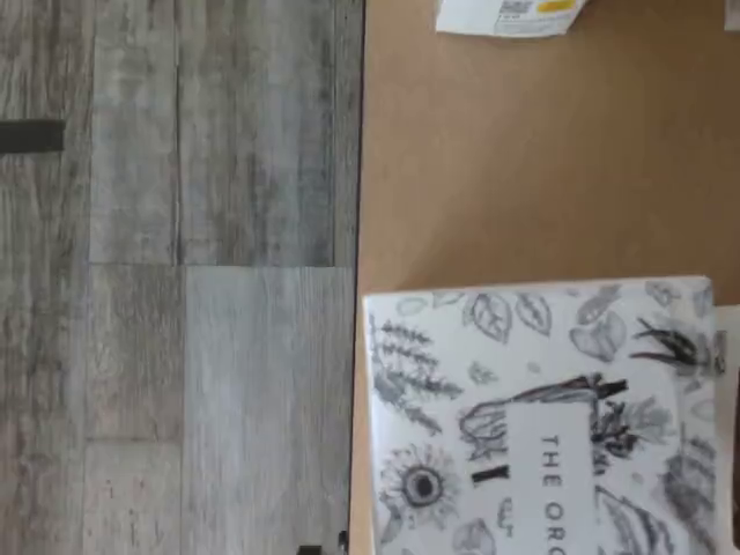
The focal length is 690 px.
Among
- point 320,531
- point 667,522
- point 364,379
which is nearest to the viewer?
point 667,522

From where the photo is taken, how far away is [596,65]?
310 mm

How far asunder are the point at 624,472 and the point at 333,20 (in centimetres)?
32.9

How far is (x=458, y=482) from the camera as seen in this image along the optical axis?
12.5 centimetres

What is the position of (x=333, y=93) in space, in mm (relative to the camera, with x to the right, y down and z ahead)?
(-26, -109, 388)

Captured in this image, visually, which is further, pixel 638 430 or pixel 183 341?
pixel 183 341

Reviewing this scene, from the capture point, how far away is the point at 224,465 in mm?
382

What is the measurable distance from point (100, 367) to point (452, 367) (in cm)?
30.8

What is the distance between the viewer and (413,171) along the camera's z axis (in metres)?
0.311

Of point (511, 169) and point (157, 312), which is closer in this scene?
point (511, 169)

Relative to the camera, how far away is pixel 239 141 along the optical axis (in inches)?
15.25

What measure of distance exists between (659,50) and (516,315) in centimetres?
23.6

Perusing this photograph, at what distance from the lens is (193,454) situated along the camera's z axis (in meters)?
0.383

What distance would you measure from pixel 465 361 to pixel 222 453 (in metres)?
0.286

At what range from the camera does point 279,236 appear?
38.6 centimetres

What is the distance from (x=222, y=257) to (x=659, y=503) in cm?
30.2

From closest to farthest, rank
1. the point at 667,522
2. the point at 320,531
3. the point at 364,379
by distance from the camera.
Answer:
the point at 667,522
the point at 364,379
the point at 320,531

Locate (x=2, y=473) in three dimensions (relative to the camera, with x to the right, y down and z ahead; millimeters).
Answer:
(-206, 100, 383)

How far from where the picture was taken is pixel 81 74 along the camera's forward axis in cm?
38.9

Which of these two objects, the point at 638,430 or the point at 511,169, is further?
the point at 511,169

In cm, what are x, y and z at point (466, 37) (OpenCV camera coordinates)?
(3.9, -11.2, 31.2)

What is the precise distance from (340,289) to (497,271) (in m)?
0.107

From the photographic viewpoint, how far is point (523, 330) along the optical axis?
12.6 centimetres
